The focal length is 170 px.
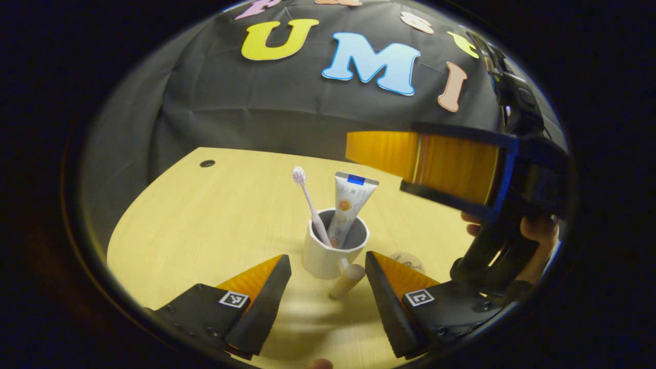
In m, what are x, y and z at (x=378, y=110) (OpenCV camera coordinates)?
(0.221, -0.384, 0.606)

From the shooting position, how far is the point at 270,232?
0.301 m

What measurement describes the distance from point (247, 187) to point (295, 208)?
158 millimetres

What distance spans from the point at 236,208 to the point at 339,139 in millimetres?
520

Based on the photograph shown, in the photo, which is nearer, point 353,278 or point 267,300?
point 267,300

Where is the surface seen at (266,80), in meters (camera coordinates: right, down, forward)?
(-0.252, -0.514, 0.503)

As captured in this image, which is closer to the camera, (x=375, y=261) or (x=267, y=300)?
(x=267, y=300)

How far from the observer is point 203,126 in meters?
0.592

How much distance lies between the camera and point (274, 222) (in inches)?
12.96

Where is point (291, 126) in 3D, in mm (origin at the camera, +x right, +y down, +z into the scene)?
(-151, -305, 636)

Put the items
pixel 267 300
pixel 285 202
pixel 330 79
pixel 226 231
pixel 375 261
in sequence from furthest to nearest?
pixel 330 79
pixel 285 202
pixel 226 231
pixel 375 261
pixel 267 300

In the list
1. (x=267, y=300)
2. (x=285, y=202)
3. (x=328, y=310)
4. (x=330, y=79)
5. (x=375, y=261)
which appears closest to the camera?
(x=267, y=300)

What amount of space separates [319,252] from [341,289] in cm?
6.5

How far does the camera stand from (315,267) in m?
0.223

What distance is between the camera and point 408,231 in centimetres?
38.6

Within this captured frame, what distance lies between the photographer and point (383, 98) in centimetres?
57.1

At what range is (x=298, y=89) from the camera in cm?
54.3

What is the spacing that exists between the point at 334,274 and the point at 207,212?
30.9cm

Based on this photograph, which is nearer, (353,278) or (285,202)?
(353,278)

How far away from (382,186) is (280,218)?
15.51 inches

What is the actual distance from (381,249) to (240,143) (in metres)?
0.742

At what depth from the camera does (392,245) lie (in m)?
0.335

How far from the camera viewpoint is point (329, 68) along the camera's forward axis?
1.612 ft
